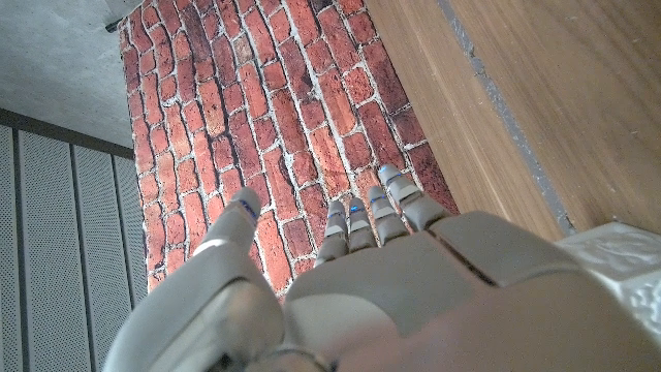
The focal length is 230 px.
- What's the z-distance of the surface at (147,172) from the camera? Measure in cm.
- Roughly 72.4 centimetres.
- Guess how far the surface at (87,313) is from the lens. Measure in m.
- Roughly 1.058 metres.
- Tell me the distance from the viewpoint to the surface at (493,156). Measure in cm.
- Roughly 30.9 centimetres.
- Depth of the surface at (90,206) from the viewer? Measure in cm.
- Roughly 122.7 centimetres.
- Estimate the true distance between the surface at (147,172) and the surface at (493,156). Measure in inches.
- Roughly 35.0 inches.
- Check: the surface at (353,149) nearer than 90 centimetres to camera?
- Yes.
